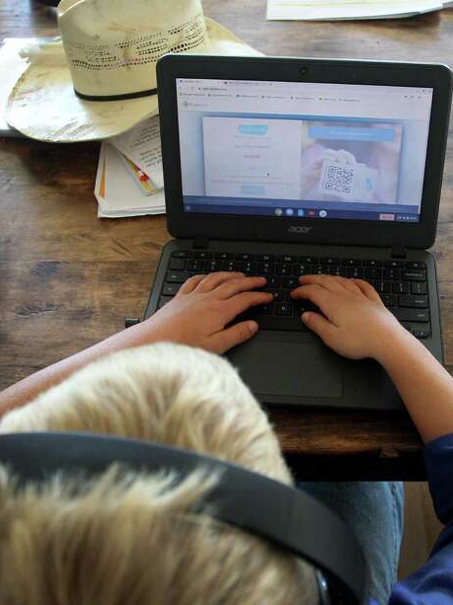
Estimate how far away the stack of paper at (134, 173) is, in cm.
89.3
